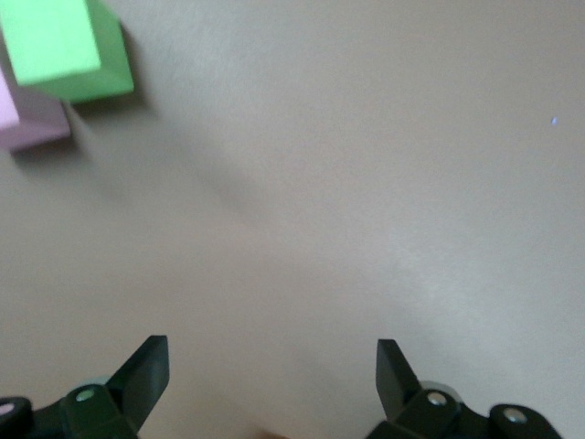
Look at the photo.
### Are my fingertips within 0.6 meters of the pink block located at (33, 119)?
yep

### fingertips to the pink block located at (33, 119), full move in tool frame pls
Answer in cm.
left: 18.8 centimeters / up: 13.2 centimeters / forward: 11.3 centimeters

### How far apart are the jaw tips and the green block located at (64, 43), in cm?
25.3 centimeters

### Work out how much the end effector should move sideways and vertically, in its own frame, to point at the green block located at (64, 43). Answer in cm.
left: 15.0 centimeters / up: 17.9 centimeters

